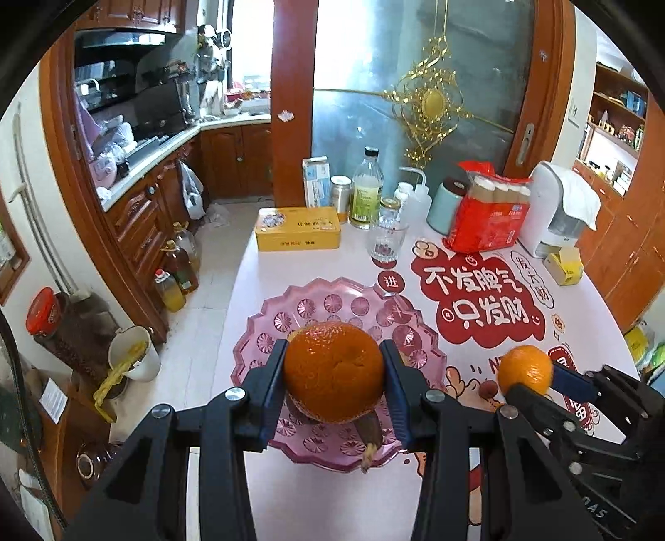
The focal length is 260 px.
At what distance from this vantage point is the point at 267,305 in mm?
359

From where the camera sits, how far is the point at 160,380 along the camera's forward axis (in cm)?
97.8

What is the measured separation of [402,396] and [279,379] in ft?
0.150

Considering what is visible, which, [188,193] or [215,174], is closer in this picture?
[188,193]

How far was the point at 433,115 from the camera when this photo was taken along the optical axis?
51.5 centimetres

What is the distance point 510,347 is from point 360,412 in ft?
1.532

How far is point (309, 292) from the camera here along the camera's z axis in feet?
1.288

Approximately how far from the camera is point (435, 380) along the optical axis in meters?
0.296

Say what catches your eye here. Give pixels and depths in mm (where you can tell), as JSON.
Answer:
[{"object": "glass tumbler", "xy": [385, 241]}, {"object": "small yellow box", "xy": [564, 266]}, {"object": "yellow tin", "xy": [297, 229], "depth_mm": 527}, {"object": "dark banana", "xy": [372, 437], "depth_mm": 237}, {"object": "pink glass fruit plate", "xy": [266, 333]}, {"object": "white appliance", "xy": [553, 208]}]

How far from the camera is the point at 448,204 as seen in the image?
1.907 ft

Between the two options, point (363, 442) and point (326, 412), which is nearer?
point (326, 412)

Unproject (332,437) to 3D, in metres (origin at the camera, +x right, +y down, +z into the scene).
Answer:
(0.002, 0.189, 0.272)

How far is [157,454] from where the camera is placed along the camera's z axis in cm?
4.5

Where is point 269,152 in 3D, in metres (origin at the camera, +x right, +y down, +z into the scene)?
(-0.483, -1.013, 1.777)

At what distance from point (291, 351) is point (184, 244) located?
1545 millimetres

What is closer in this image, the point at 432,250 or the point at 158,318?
the point at 432,250

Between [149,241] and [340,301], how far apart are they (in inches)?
48.52

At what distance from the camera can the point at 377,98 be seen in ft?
1.642
